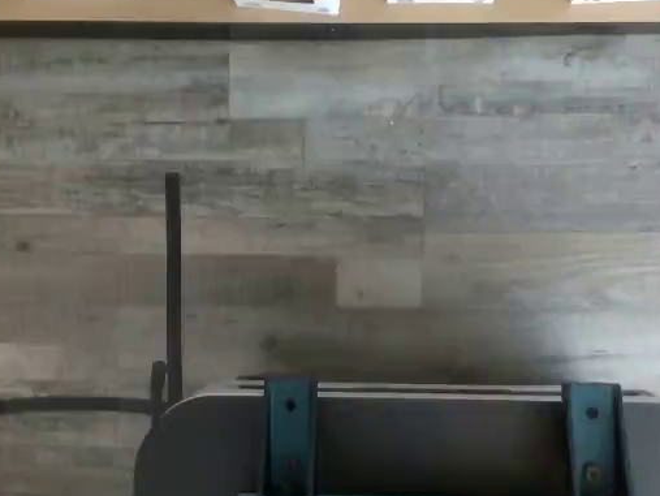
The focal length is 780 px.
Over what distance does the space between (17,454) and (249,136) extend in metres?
0.504

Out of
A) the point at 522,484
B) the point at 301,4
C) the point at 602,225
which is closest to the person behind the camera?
the point at 522,484

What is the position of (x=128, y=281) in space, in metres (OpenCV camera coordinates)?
(-0.258, 0.043, 0.996)

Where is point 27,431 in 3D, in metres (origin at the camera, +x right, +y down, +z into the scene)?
(-0.387, 0.235, 0.997)

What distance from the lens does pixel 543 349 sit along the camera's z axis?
954mm

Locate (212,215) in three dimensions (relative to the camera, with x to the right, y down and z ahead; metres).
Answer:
(-0.149, -0.041, 0.990)

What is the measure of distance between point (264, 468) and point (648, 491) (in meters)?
0.302

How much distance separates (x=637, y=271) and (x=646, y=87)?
0.219 meters

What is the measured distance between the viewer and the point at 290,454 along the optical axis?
2.000ft

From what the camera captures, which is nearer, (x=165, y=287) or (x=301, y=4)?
(x=301, y=4)

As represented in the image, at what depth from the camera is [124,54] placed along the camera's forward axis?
1007 millimetres

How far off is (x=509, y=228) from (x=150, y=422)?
0.509 m

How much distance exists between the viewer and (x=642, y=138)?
0.956 m

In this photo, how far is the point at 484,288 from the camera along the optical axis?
96.2cm

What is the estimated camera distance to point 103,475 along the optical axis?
987 mm

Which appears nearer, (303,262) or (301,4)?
(301,4)

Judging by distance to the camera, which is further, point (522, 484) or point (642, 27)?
point (642, 27)

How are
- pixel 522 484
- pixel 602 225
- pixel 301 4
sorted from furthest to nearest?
pixel 602 225
pixel 301 4
pixel 522 484

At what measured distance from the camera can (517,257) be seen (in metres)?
0.960

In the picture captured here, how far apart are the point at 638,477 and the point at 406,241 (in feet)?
1.385

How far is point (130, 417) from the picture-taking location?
988 millimetres

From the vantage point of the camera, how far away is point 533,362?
955 mm

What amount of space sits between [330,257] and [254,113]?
0.205 meters
